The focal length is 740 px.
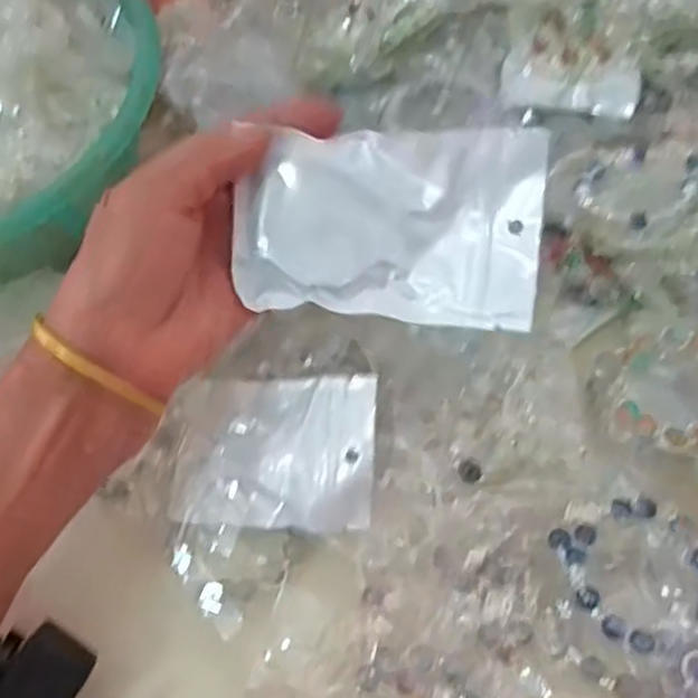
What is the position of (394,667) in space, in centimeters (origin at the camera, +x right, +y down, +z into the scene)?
(1.8, 12.8, 29.6)

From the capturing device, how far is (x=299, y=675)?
0.304 meters

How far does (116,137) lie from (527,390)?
218mm

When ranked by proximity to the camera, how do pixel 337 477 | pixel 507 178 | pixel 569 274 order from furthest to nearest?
pixel 569 274, pixel 337 477, pixel 507 178

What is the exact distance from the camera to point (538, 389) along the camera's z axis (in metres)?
0.334

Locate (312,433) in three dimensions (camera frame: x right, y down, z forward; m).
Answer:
(-0.016, 0.037, 0.320)

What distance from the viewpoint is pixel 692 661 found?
0.941 ft

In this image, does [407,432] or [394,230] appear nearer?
[394,230]

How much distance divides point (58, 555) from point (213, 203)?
6.75 inches

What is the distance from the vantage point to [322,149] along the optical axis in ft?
0.959

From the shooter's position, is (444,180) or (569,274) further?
(569,274)

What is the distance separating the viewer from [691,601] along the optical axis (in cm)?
30.3

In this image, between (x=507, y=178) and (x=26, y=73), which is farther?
(x=26, y=73)

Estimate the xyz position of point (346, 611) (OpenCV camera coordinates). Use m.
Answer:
(-0.001, 0.111, 0.312)

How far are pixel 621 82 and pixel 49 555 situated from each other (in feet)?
1.255

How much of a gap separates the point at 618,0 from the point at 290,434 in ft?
1.005

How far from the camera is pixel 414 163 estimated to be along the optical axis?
0.291 meters

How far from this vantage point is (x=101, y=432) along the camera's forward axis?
0.916ft

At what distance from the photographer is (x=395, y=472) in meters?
0.328

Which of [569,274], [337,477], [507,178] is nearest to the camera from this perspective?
[507,178]

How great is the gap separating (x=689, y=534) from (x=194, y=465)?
0.218m

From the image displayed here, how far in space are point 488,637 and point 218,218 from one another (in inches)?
8.03

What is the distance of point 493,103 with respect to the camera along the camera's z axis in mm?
417
